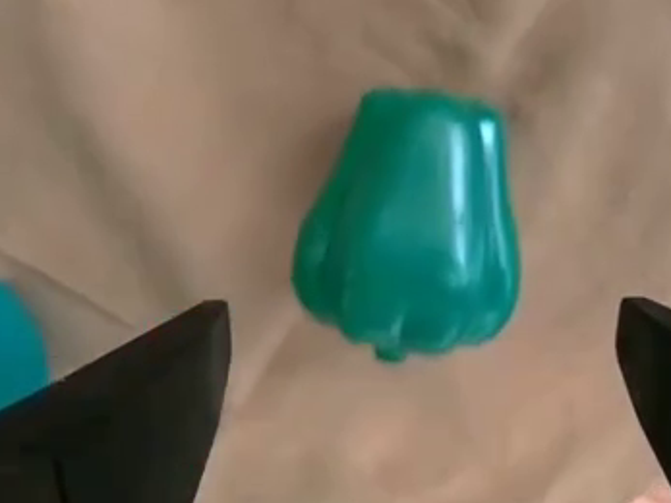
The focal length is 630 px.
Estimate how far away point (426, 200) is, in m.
0.116
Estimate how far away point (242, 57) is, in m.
0.143
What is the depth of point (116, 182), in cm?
15.7
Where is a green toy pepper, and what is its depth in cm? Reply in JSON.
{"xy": [408, 227], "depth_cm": 11.6}
